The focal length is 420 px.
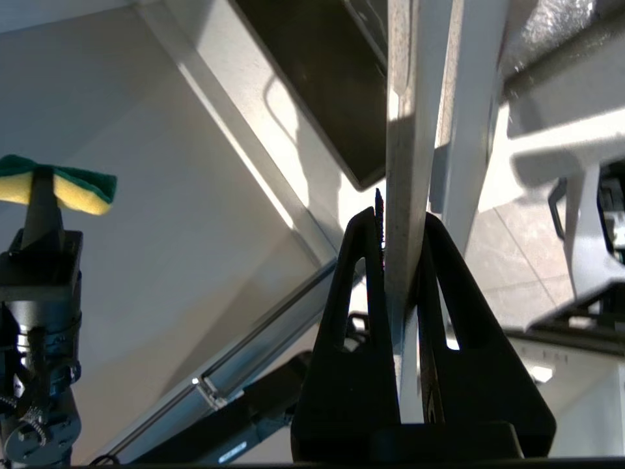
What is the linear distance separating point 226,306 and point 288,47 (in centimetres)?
46.7

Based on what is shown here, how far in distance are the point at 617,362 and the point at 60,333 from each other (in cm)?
59.2

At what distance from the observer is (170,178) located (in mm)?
798

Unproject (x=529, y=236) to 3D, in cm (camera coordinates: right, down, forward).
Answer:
(91.3, 0.9, 167.9)

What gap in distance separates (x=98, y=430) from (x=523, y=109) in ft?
2.455

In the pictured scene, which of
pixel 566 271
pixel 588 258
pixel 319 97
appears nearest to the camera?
pixel 319 97

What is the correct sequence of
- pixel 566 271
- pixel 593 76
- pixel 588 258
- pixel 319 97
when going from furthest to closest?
pixel 566 271, pixel 588 258, pixel 319 97, pixel 593 76

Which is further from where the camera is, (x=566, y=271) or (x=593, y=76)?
(x=566, y=271)

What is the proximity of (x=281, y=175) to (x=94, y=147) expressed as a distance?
0.331 meters

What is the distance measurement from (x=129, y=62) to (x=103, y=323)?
476 mm

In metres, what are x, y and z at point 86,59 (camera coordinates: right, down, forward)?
(-0.396, -0.308, 0.774)

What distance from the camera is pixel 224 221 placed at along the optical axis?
0.825 meters

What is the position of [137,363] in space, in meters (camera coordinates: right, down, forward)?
(-0.284, 0.211, 0.711)

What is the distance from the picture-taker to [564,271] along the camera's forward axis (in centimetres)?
161.1

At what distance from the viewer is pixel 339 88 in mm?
719

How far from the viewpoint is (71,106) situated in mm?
745

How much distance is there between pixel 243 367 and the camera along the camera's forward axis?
77.4 centimetres

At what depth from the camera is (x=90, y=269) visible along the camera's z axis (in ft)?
2.330

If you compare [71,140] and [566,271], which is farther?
[566,271]

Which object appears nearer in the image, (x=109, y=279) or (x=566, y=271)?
(x=109, y=279)

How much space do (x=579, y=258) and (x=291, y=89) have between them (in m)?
1.067

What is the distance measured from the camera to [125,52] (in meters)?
0.813

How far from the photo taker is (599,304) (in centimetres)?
75.9
